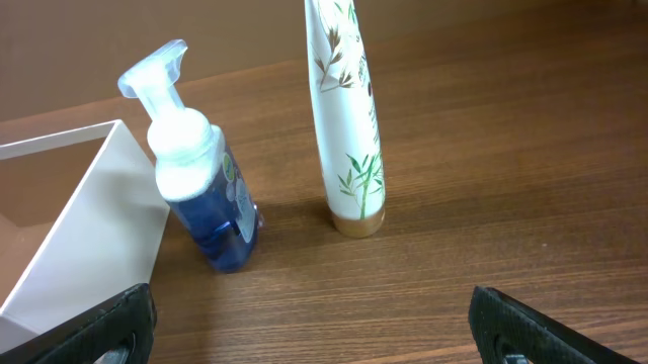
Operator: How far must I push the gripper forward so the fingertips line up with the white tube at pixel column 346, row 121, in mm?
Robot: Looks like 129 mm.
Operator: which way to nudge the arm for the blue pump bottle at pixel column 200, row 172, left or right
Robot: left
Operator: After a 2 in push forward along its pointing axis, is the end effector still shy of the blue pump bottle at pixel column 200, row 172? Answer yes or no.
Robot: Yes.
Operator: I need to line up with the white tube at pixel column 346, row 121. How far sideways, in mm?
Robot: 15 mm right, more or less.
